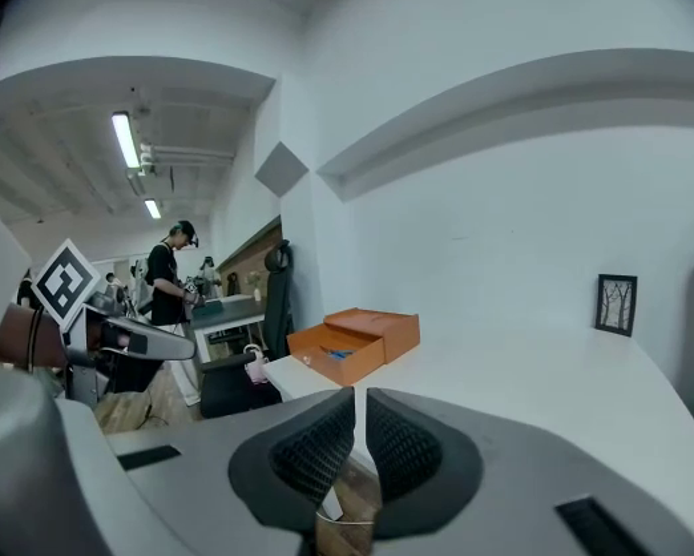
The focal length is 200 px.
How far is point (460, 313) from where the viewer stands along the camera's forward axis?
0.70 metres

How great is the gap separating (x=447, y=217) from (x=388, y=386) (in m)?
0.65

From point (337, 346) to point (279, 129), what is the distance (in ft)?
3.63

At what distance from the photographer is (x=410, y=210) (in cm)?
83.3

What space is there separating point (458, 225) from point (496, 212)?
0.15 meters

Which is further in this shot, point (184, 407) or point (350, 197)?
point (184, 407)

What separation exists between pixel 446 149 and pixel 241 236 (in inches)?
108.03

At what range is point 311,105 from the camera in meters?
1.02

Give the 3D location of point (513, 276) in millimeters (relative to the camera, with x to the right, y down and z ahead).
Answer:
(555, -12, 548)

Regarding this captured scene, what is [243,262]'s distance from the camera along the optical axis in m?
3.30

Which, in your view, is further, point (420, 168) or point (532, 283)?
point (420, 168)

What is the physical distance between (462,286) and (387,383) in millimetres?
521

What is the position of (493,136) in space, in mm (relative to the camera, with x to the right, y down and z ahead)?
(509, -508, 524)

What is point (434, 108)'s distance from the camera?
56.5 centimetres

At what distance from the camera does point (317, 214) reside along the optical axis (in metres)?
1.04

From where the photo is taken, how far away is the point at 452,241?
27.76 inches

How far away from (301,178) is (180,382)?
1944 mm

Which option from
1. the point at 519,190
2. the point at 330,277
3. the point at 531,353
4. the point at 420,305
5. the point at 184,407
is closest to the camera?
the point at 531,353

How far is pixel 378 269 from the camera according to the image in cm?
101.2

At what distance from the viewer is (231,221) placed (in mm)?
3105

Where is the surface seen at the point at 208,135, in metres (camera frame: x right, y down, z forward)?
(-2.270, -2.335, 2.528)

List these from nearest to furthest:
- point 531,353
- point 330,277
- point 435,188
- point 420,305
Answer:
point 531,353, point 435,188, point 420,305, point 330,277

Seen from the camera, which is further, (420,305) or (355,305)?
(355,305)
